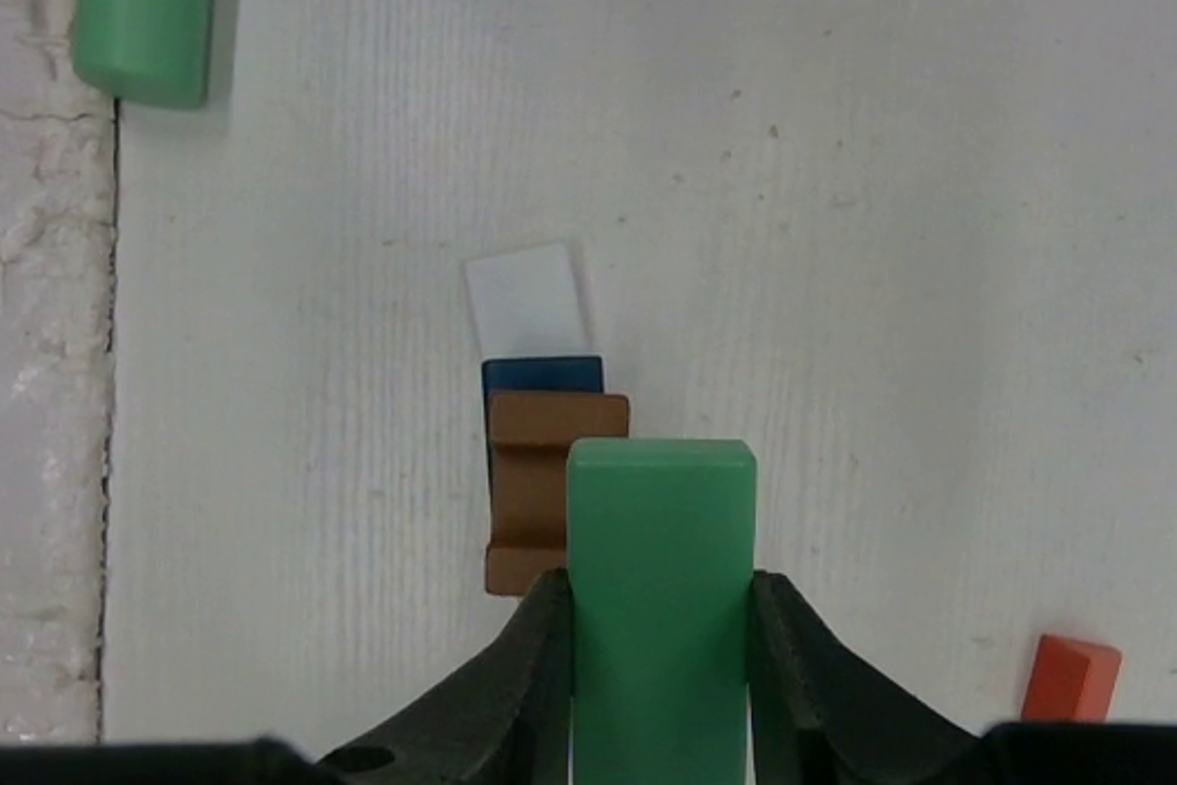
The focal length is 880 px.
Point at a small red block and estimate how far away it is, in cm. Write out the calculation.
Pixel: (1071, 679)
Edge pixels: (1031, 675), (1114, 693)
Span in the image = √((1114 − 1031)² + (693 − 675)²) = 85 px
True span ≈ 2.4 cm
Distance = focal length × true span ÷ span in the image = 880 × 2.4 ÷ 85 = 24.8 cm
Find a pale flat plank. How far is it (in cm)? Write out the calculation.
Pixel: (533, 299)
Edge pixels: (471, 319), (578, 297)
Span in the image = √((578 − 471)² + (319 − 297)²) = 109 px
True span ≈ 3.1 cm
Distance = focal length × true span ÷ span in the image = 880 × 3.1 ÷ 109 = 25.0 cm
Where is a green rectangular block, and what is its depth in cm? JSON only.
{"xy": [658, 518], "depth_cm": 13.2}
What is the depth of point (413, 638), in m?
0.26
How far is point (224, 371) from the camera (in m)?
0.25
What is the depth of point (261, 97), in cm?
24.3
